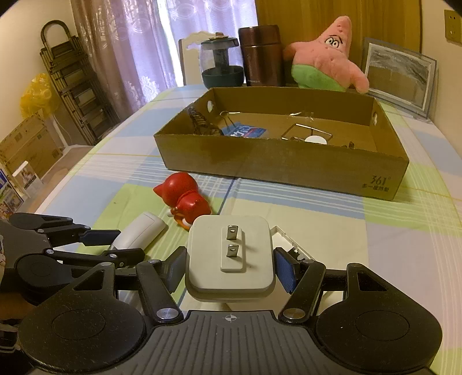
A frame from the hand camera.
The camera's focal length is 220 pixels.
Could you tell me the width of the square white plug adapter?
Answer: 1.9 inches
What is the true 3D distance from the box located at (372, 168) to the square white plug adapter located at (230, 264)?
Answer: 7.7 inches
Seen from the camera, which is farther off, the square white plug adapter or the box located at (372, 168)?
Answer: the box
